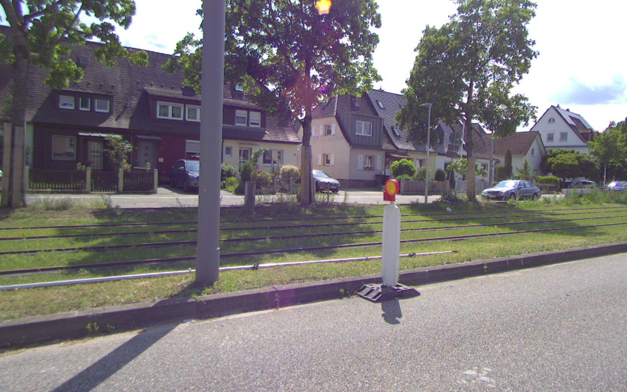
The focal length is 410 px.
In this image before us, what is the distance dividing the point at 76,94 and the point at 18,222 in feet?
58.5

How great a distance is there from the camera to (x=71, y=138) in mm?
24180

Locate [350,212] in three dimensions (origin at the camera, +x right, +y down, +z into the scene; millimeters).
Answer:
(1379, 599, 15402)

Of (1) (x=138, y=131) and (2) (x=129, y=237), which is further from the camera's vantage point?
(1) (x=138, y=131)

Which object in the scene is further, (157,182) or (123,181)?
(157,182)

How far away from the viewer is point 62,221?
1043 centimetres

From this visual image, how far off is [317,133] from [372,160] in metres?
5.82

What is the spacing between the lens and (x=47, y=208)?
37.9 ft

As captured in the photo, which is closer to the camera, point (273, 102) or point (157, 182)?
point (273, 102)

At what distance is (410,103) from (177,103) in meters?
15.8

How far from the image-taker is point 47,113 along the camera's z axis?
23563mm

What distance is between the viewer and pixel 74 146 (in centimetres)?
2417

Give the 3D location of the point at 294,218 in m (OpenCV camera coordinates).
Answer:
(-0.60, 0.70, 13.10)

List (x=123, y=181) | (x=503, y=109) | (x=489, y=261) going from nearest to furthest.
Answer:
(x=489, y=261)
(x=123, y=181)
(x=503, y=109)

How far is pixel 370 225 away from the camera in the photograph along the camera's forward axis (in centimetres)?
1210

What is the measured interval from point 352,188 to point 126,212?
21.3m

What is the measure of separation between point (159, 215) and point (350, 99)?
2990 centimetres

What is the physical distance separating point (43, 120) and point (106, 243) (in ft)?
63.3

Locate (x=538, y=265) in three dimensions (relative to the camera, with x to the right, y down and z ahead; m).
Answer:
(4.27, 1.25, 7.88)

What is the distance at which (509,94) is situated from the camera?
24208 mm

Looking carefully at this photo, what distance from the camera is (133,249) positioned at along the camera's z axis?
758 centimetres

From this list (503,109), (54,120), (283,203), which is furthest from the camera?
(503,109)

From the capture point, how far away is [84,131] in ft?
76.2
